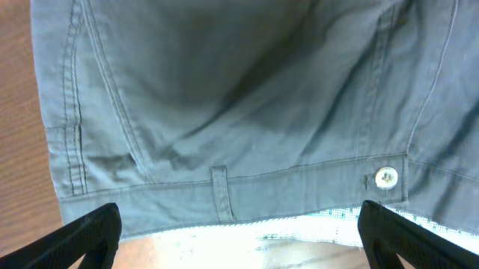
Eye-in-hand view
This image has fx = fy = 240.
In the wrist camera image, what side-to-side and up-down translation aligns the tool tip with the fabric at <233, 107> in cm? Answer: 0.3cm to the left / 1.5cm up.
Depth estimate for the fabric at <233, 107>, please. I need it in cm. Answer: Approximately 17.6cm.
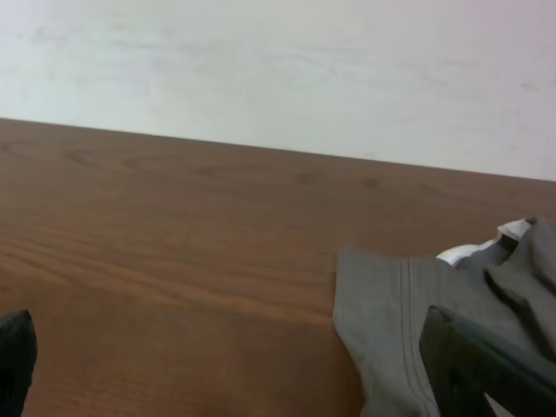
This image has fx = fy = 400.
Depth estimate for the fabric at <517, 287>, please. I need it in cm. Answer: Approximately 31.8cm.
